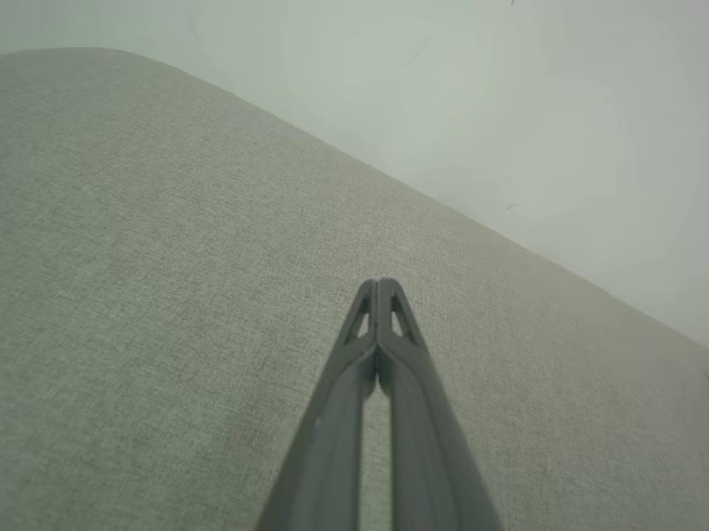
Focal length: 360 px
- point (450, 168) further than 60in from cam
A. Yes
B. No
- B.
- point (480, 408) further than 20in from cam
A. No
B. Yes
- A.
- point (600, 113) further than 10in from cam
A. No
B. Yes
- B.
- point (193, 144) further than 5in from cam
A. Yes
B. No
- A.
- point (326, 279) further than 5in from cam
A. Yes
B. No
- A.
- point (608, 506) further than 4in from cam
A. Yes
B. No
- A.
